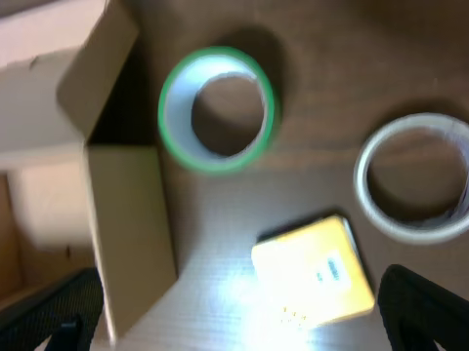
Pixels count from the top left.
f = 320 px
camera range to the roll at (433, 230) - 23.2 cm.
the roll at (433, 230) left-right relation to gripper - Right.
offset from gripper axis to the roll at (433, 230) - 14.3 cm to the right and 6.3 cm down.
